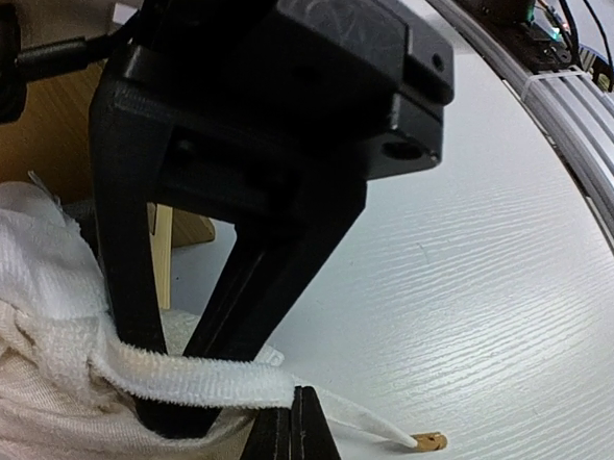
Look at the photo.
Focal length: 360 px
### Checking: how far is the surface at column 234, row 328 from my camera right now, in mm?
82 mm

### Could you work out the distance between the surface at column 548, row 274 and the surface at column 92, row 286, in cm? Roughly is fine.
25 cm

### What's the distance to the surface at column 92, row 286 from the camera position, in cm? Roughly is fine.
7 cm

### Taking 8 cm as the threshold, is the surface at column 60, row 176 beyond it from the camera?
Yes

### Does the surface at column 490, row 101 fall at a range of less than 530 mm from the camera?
Yes

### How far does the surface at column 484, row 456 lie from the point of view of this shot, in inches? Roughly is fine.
6 in

